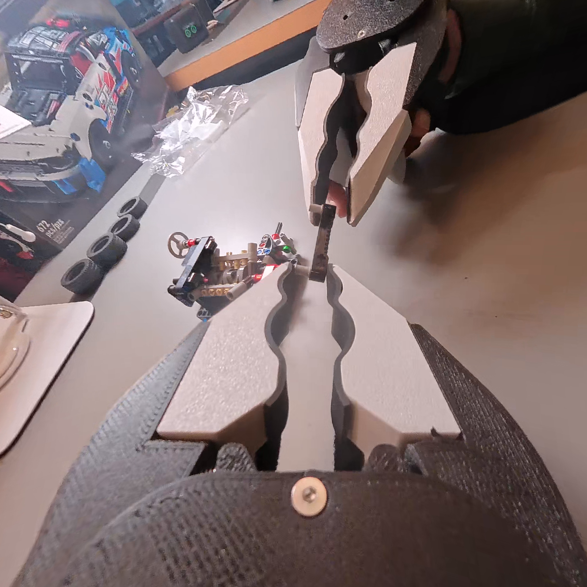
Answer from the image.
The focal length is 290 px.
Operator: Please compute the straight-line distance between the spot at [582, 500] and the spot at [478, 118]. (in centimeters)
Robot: 27.4
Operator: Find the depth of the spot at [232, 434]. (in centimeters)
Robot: 6.5
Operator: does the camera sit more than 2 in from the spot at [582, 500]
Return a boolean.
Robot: True
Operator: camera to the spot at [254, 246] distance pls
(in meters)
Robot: 0.235
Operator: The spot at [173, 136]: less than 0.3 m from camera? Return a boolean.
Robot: False
